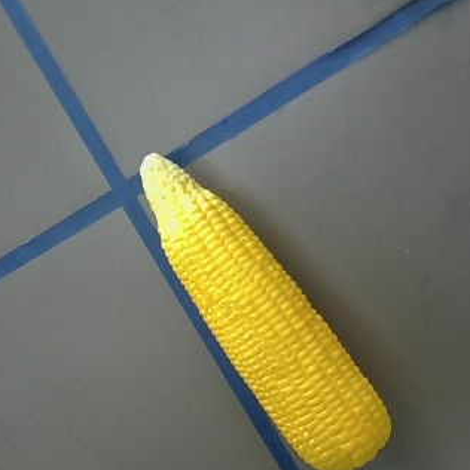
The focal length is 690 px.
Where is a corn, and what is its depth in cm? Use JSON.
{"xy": [329, 412], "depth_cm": 32.8}
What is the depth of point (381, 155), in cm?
32.9
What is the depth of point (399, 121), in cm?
32.3
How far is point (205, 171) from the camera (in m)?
0.350
